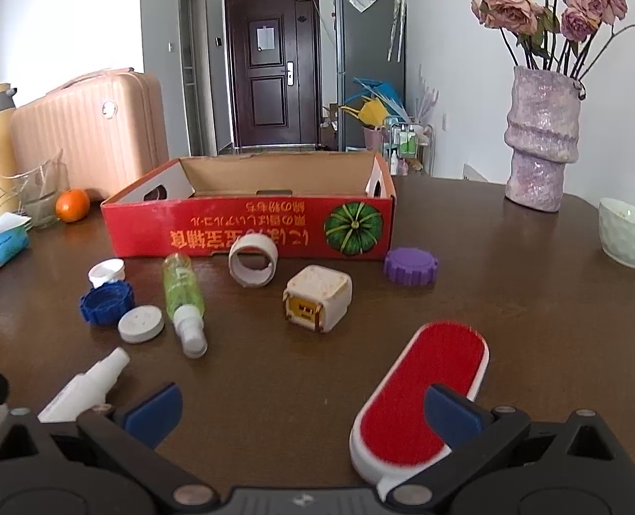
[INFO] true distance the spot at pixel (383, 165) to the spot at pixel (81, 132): 52 cm
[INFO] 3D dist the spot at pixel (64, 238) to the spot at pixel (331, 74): 451 cm
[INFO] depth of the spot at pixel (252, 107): 459 cm
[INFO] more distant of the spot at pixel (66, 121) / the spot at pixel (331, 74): The spot at pixel (331, 74)
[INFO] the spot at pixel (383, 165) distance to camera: 49 cm
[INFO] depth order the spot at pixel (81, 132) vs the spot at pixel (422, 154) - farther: The spot at pixel (422, 154)
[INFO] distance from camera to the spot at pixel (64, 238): 49 cm
